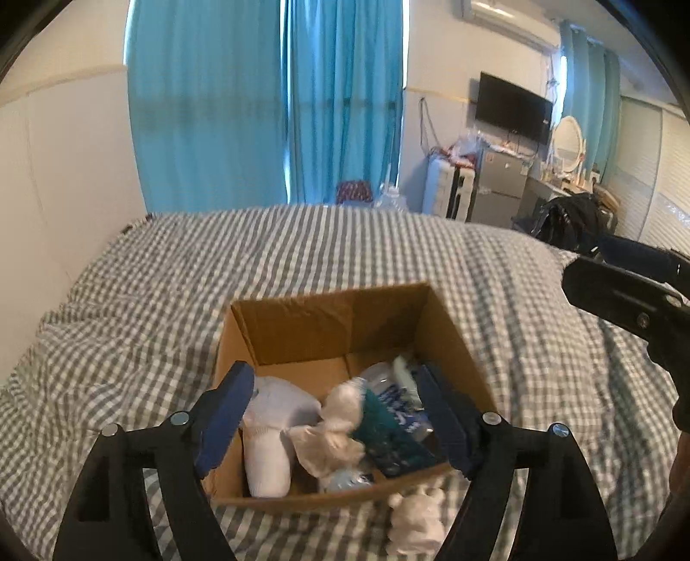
The direct distance between the white sock seen at (267, 449) and the white crumpled cloth seen at (325, 449) works out to 5 centimeters.
The direct distance between the grey checked bedspread seen at (302, 246) and the open cardboard box seen at (302, 328) works out to 23 centimeters.
The direct distance between point (489, 105) and point (206, 333) works out to 216 centimeters.
The direct distance between point (174, 486) and point (495, 161) works out to 192 centimeters.
The direct distance between point (456, 241) and point (283, 154) works out to 176 centimeters.
Judging by eye, the white sock seen at (267, 449) is 18 centimeters from the camera.
From the camera, point (456, 241) is more distant than the open cardboard box seen at (302, 328) by 21 centimeters.
The depth gap between the white crumpled cloth seen at (325, 449) and the farther grey checked bedspread seen at (302, 246) is 29 centimeters.
